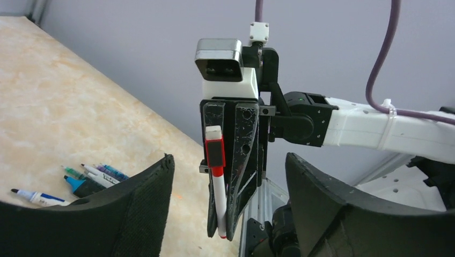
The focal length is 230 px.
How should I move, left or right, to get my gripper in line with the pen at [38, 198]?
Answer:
Left.
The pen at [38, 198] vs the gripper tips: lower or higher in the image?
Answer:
Lower.
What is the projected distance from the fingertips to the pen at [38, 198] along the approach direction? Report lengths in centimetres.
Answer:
4.0 centimetres.
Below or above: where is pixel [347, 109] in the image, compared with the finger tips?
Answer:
Above.
